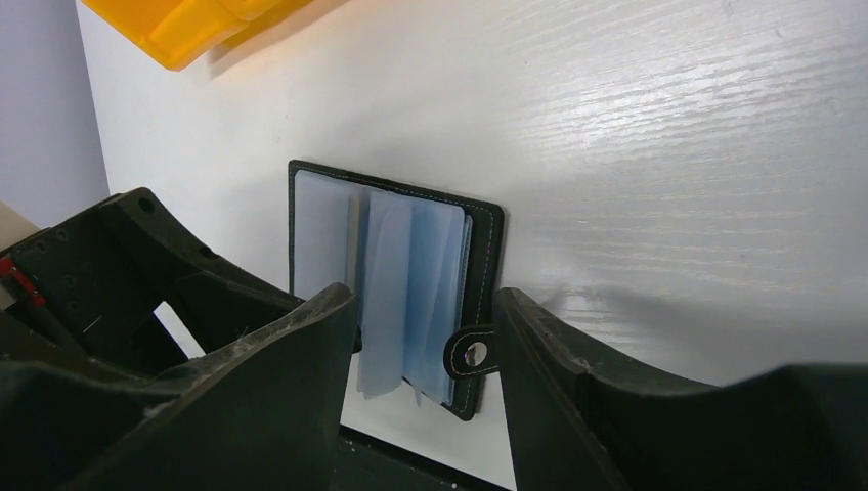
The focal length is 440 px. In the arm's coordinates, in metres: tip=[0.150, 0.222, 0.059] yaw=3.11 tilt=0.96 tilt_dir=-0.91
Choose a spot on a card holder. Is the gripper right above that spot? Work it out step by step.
Card holder: pixel (390, 237)
Spot straight below the gripper: (511, 269)
Gap right in the picture ≈ -0.068 m
Gap up in the picture ≈ 0.006 m
Picture right, in the arm's axes = (cos(yaw), sin(yaw)) = (cos(3.11), sin(3.11)) = (-1.000, 0.032)
Picture up, in the arm's axes = (-sin(yaw), cos(yaw)) = (-0.032, -1.000)
Move = gap right * picture right + gap up * picture up = -0.068 * (-1.000, 0.032) + 0.006 * (-0.032, -1.000) = (0.068, -0.008) m
Target = tip + move = (0.150, 0.222) + (0.068, -0.008) = (0.218, 0.214) m
Length of the move = sqrt(0.068^2 + (-0.008)^2) = 0.068 m
Lined up (within 0.02 m)? 0.068 >= 0.02, so no
